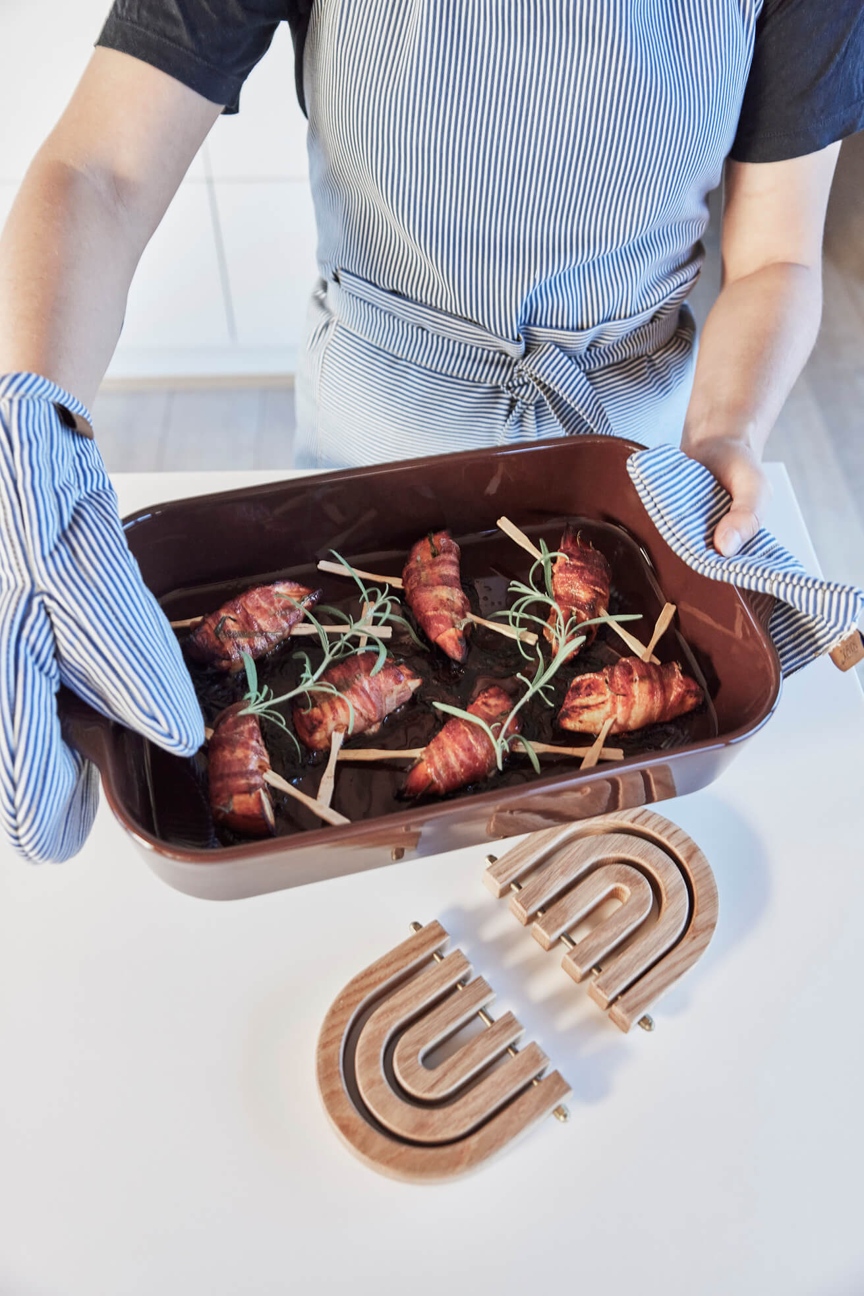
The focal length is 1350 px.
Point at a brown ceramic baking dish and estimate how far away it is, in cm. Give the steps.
Pixel: (382, 539)
Edges: (66, 726), (766, 602)
Size in pixels = sqrt((766 - 66)^2 + (726 - 602)^2) = 711 px
True size ≈ 40.7 cm
Depth = focal length * true size / size in pixels = 1350 * 40.7 / 711 = 77.3 cm
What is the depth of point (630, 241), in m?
0.897
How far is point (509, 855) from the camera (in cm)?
72.2
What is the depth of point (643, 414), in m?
1.005
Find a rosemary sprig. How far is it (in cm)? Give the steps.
Pixel: (544, 669)
Edges: (495, 762), (560, 555)
Size in pixels = sqrt((560 - 495)^2 + (762 - 555)^2) = 217 px
True size ≈ 12.3 cm
Depth = focal length * true size / size in pixels = 1350 * 12.3 / 217 = 76.5 cm
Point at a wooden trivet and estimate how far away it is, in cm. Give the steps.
Pixel: (420, 1094)
Edges: (360, 972), (492, 1153)
Size in pixels = sqrt((492 - 360)^2 + (1153 - 972)^2) = 224 px
True size ≈ 10.9 cm
Depth = focal length * true size / size in pixels = 1350 * 10.9 / 224 = 65.7 cm
